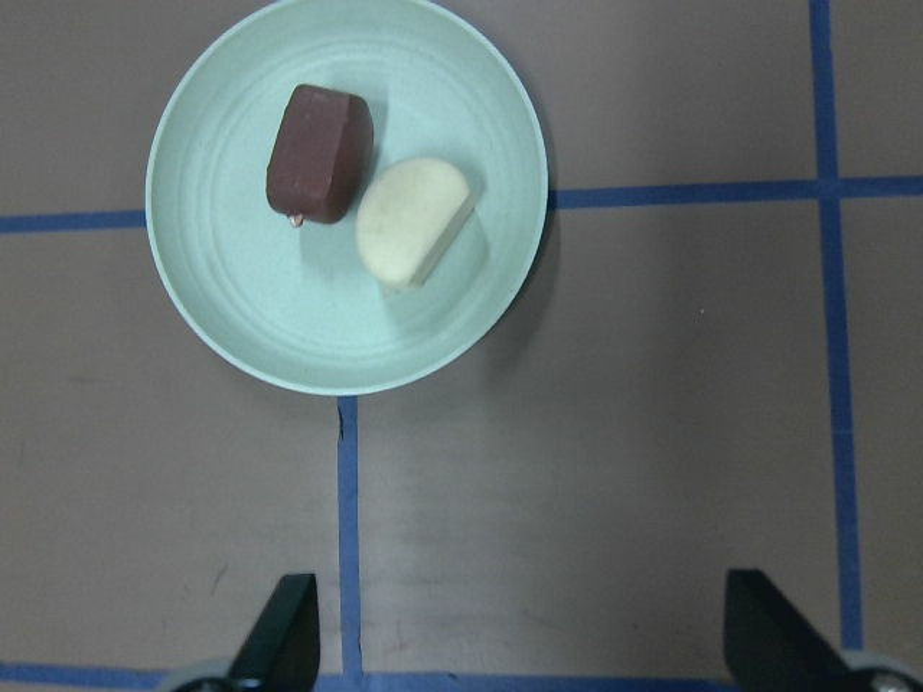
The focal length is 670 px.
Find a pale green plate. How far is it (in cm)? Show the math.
Pixel: (283, 299)
Edges: (146, 197), (545, 197)
Size in pixels = 545 - 146 = 399 px
Real size ~ 19.7 cm
Depth = focal length * real size / size in pixels = 670 * 19.7 / 399 = 33.1 cm
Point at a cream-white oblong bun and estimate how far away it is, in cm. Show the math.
Pixel: (414, 208)
Edges: (371, 272), (444, 162)
Size in pixels = sqrt((444 - 371)**2 + (272 - 162)**2) = 132 px
Real size ~ 6.2 cm
Depth = focal length * real size / size in pixels = 670 * 6.2 / 132 = 31.5 cm
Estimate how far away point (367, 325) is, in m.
0.339
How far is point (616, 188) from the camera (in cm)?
33.5
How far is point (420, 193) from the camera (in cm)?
30.6
